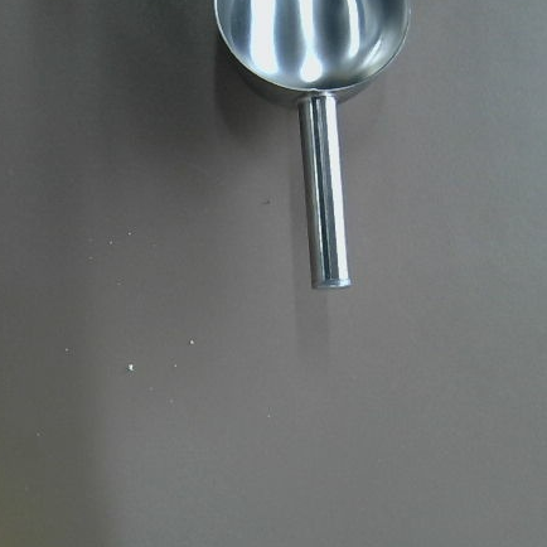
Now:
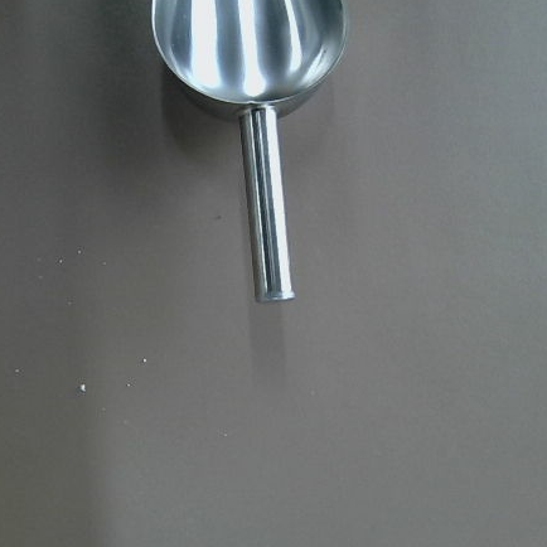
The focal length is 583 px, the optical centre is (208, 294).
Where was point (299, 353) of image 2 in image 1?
[343, 338]
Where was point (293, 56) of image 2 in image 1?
[351, 43]
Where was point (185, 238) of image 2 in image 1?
[235, 223]
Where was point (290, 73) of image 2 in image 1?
[348, 61]
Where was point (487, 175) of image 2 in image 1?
[532, 167]
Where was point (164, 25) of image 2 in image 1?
[225, 8]
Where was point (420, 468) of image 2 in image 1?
[455, 451]
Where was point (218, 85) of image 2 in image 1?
[276, 70]
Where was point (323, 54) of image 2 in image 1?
[381, 43]
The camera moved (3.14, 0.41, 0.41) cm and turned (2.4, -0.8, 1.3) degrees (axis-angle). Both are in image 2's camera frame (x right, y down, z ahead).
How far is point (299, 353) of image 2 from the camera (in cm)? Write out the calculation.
In image 1: (343, 338)
Lens distortion: small
Without the rotation = (343, 338) rotated by (-2.4, 0.8, -1.3) degrees = (353, 360)
Parallax in x = 353 - 299 = 54 px
Pixels from centre = 353 - 208 = 145 px
Depth = (focal length * move right - pixels from centre * move ahead) / parallax = (583 * 3.14 - 145 * 0.41) / 54 = (1830.62 - 59.45) / 54 = 1771.17 / 54 = 32.8 cm
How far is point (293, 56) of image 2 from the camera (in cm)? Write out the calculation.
In image 1: (351, 43)
Lens distortion: small
Without the rotation = (351, 43) rotated by (-2.4, 0.8, -1.3) degrees = (352, 67)
Parallax in x = 352 - 293 = 59 px
Pixels from centre = 352 - 208 = 144 px
Depth = (focal length * move right - pixels from centre * move ahead) / parallax = (583 * 3.14 - 144 * 0.41) / 59 = (1830.62 - 59.04) / 59 = 1771.58 / 59 = 30.0 cm
